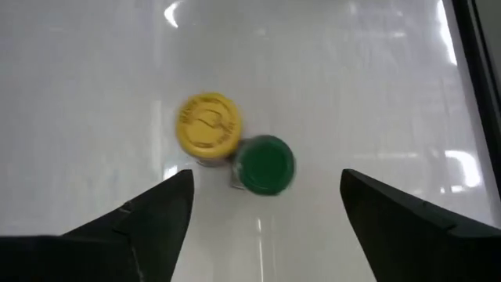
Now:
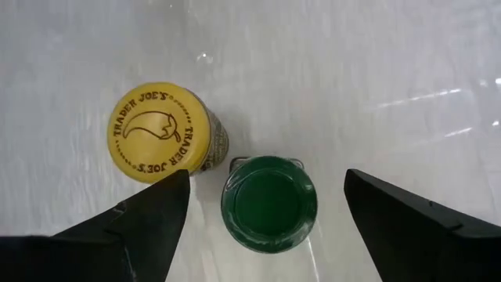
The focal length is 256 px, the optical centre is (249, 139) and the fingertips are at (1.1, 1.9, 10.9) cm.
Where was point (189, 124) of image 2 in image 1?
[231, 120]
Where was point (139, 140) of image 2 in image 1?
[198, 127]
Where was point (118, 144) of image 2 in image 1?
[184, 129]
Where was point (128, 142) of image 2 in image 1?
[191, 127]
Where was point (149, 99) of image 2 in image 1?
[208, 102]
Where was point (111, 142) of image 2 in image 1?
[179, 127]
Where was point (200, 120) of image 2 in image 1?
[238, 119]
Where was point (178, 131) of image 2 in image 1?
[224, 124]
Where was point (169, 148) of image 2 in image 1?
[217, 133]
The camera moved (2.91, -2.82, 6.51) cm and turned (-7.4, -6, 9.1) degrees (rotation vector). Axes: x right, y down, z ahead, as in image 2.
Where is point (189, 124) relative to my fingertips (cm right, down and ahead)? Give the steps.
Same point in image 1: (231, 120)
Lens distortion: small
Corrected for the turn = (231, 120) rotated by (7.4, 6, -9.1) degrees = (252, 87)
Disparity in x = 252 - 189 = 63 px
Pixels from centre = 252 - 249 = 3 px
Depth = (focal length * move right - pixels from centre * move ahead) / disparity = (256 * 2.91 - 3 * 6.51) / 63 = (744.96 - 19.53) / 63 = 725.43 / 63 = 11.5 cm
Right of the camera = (x - centre x) * depth / focal length = (189 - 249) * 11.5 / 256 = -2.7 cm
Down from the camera = (y - centre y) * depth / focal length = (124 - 139) * 11.5 / 256 = -0.7 cm
From the fingertips = (right, down, depth) - fingertips = (-2.7, -0.7, 11.5) - (1.1, 1.9, 10.9) = (-3.8, -2.6, 0.6) cm
Between the fingers? no
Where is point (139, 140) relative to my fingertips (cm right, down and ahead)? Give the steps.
Same point in image 1: (198, 127)
Lens distortion: small
Corrected for the turn = (198, 127) rotated by (7.4, 6, -9.1) degrees = (221, 100)
Disparity in x = 221 - 139 = 82 px
Pixels from centre = 221 - 249 = -28 px
Depth = (focal length * move right - pixels from centre * move ahead) / disparity = (256 * 2.91 - (-28) * 6.51) / 82 = (744.96 - (-182.28)) / 82 = 927.24 / 82 = 11.3 cm
Right of the camera = (x - centre x) * depth / focal length = (139 - 249) * 11.3 / 256 = -4.9 cm
Down from the camera = (y - centre y) * depth / focal length = (140 - 139) * 11.3 / 256 = 0.0 cm
From the fingertips = (right, down, depth) - fingertips = (-4.9, 0.0, 11.3) - (1.1, 1.9, 10.9) = (-6.0, -1.9, 0.4) cm
Between the fingers? no
